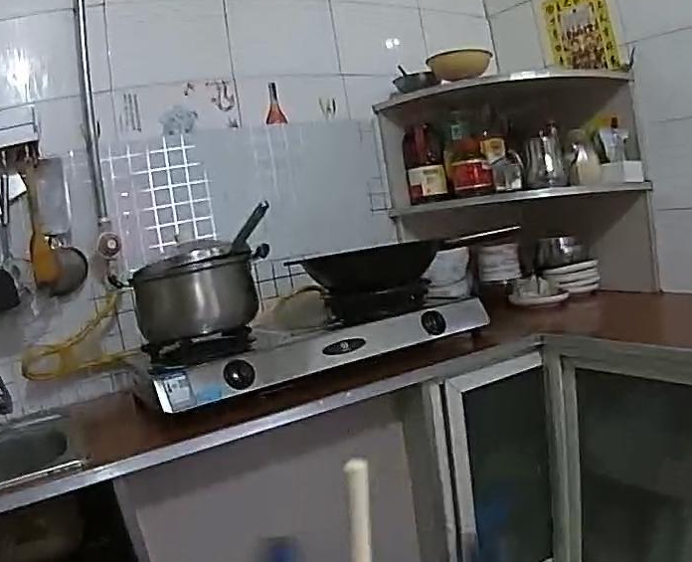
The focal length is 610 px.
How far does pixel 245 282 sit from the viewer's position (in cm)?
118.0

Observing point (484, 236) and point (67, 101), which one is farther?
point (484, 236)

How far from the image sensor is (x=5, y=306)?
3.818 ft

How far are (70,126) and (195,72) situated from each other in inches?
14.11

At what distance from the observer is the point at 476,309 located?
1.302 meters

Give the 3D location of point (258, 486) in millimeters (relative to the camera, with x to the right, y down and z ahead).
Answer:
(-158, 359, 1031)

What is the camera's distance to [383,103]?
69.09 inches

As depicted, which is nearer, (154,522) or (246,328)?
(154,522)

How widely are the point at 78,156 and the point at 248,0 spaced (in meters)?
0.651

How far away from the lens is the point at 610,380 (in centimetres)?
117.8

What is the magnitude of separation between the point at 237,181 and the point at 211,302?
1.801 ft

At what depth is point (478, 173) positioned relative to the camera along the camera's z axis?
165.2cm

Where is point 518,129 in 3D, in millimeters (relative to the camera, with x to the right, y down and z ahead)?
(521, -479, 1806)

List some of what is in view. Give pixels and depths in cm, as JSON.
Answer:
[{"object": "corner shelf", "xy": [512, 136], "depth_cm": 180.6}]

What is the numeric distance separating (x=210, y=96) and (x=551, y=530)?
1404 mm

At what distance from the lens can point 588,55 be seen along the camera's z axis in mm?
1701

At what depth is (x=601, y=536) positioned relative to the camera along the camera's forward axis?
124.7 cm

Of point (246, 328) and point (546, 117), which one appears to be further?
point (546, 117)
